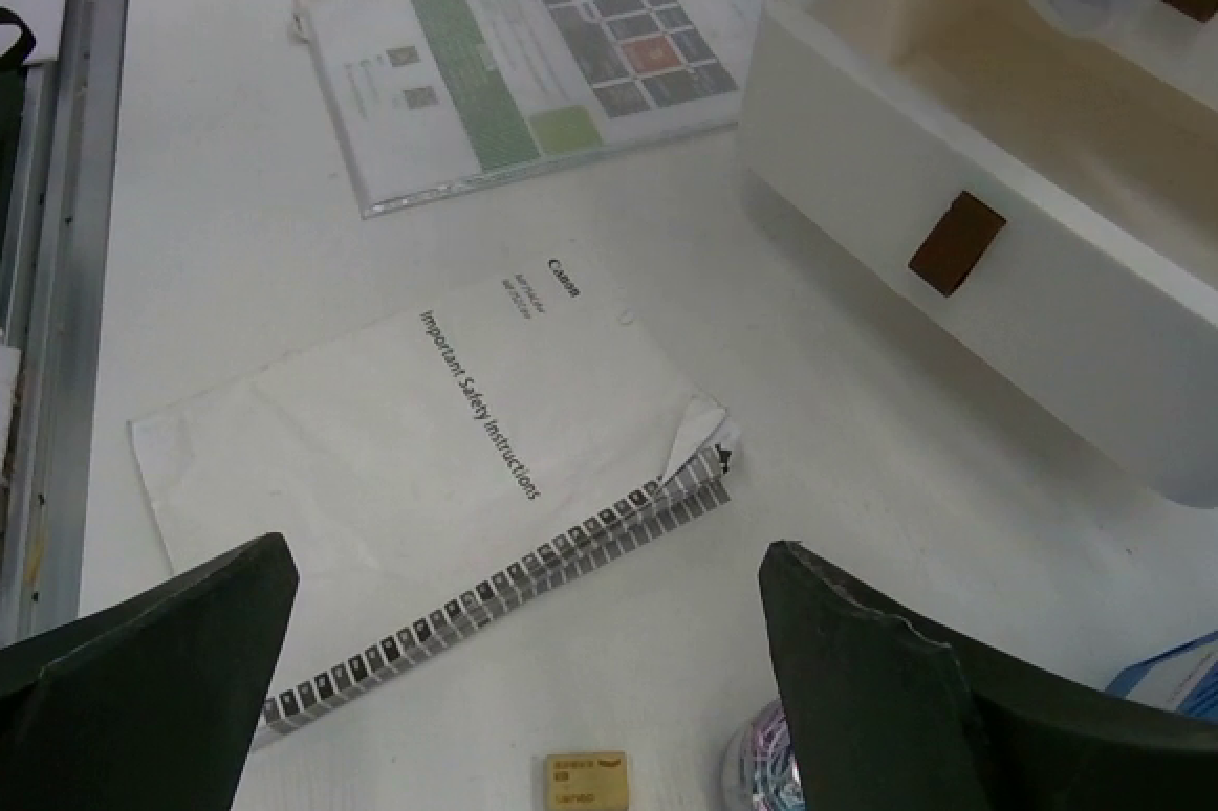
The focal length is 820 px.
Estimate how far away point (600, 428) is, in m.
0.398
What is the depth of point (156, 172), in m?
0.504
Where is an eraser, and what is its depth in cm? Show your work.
Location: (585, 782)
Endpoints: (546, 783), (627, 783)
Size in the image = 627 - 546 = 81 px
Real size ≈ 3.2 cm
Distance = focal length · real size / size in the image = 820 · 3.2 / 81 = 32.4 cm
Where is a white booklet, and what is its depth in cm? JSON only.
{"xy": [468, 451], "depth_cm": 40.0}
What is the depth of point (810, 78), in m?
0.338
